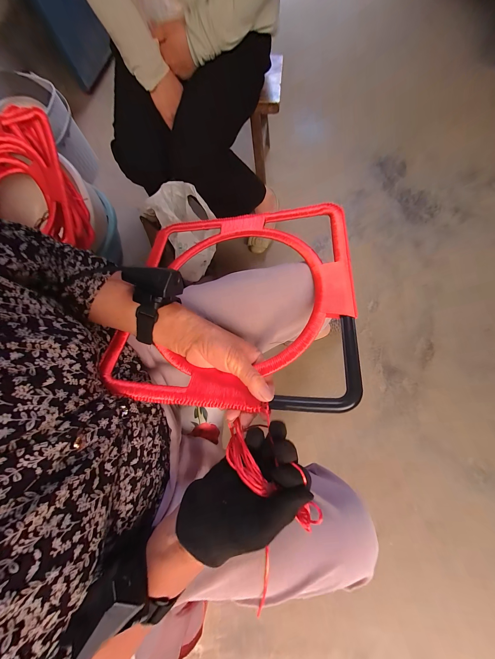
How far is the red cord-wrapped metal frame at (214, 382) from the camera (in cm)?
34.4
